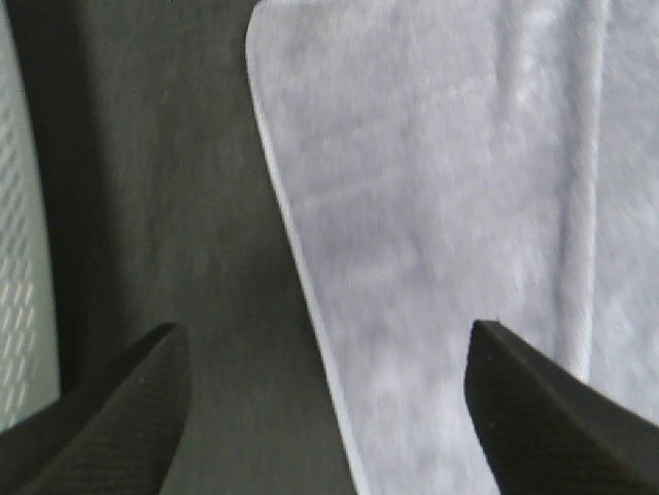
Q1. Please report the distance between the lens and the spot at (432, 463). Use inches. A rough figure will do. Leave out the unit.
A1. 11

Q2. which one is more distant the spot at (56, 414) or the spot at (565, 344)
A2. spot at (565, 344)

Q3. the depth at the spot at (520, 35)? Use inches. A rough figure will do. Leave out the unit.
A3. 12

